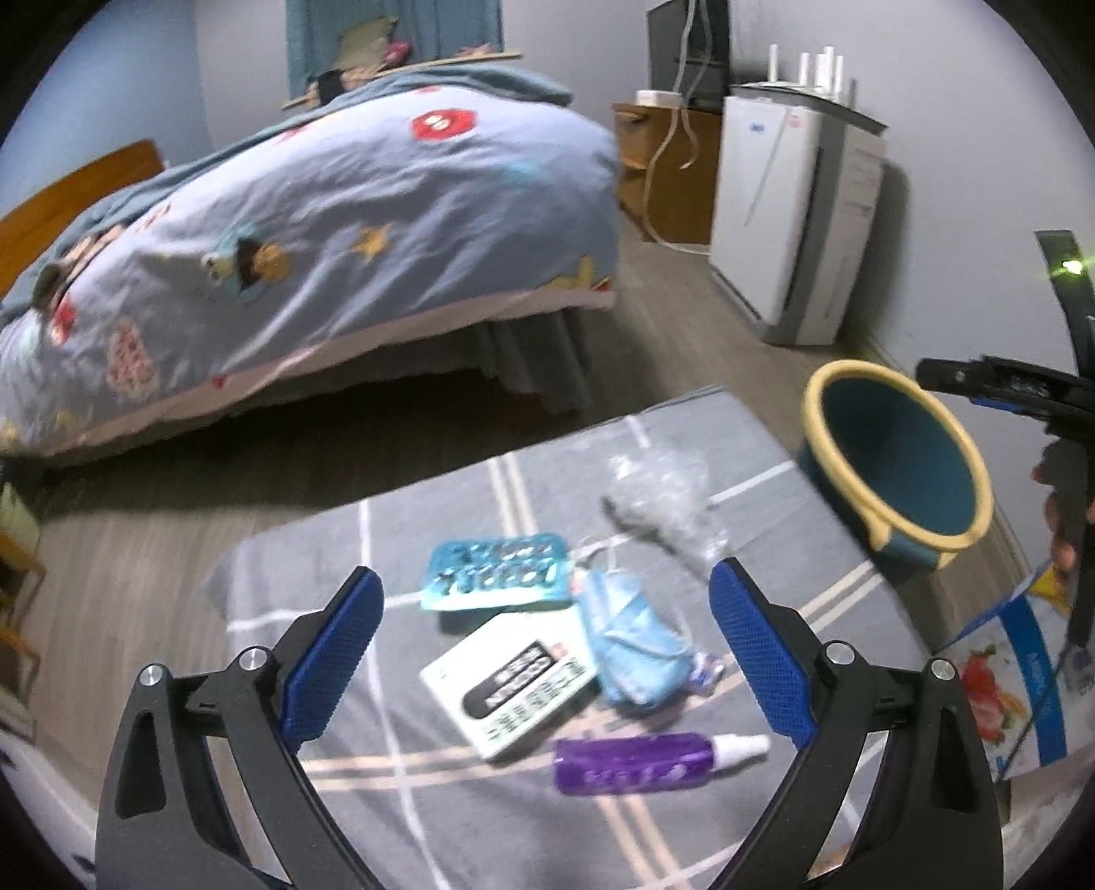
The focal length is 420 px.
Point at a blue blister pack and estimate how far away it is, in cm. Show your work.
Position in the image: (488, 573)
Endpoints: (425, 577), (570, 567)
Size in pixels = sqrt((570 - 425)^2 + (577 - 567)^2) = 145 px
Physical size: about 10.0 cm
Depth = focal length * physical size / size in pixels = 420 * 10.0 / 145 = 29.0 cm
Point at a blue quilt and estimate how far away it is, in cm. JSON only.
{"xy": [428, 199], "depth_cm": 38.1}
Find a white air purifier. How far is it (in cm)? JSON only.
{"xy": [800, 161], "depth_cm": 56.2}
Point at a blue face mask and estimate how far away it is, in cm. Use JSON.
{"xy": [644, 663], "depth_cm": 20.9}
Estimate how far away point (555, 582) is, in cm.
26.5
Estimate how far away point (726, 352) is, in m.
0.86
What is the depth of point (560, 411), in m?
0.73
